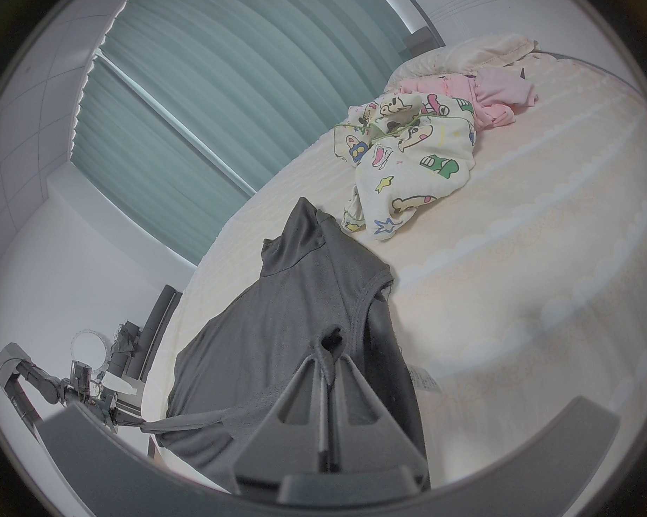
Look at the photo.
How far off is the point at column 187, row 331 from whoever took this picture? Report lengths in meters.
0.482
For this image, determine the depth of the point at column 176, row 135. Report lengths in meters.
1.093
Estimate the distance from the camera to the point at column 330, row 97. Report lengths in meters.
1.046
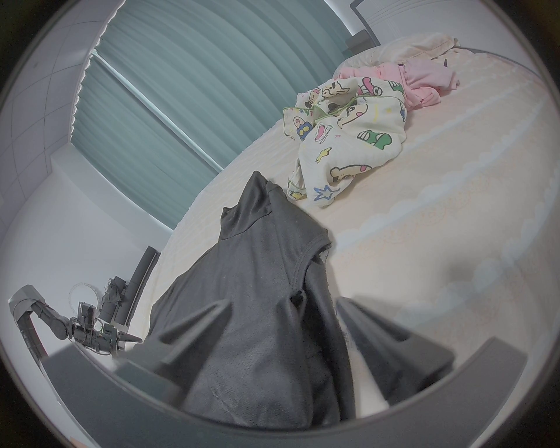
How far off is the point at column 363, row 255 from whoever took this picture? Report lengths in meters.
0.111
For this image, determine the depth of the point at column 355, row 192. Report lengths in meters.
0.152
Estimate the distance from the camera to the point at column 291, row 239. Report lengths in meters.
0.143
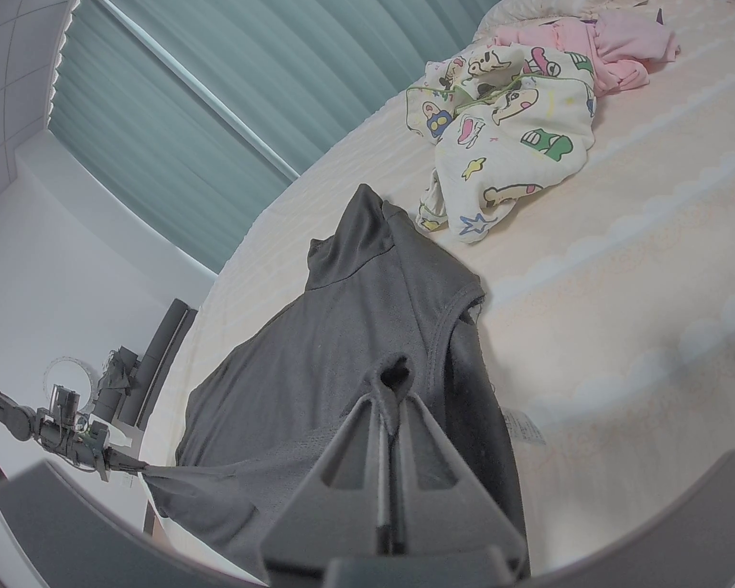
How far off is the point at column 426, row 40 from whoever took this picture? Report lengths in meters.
0.865
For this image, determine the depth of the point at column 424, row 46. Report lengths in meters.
0.888
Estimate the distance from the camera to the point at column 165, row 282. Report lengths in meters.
2.009
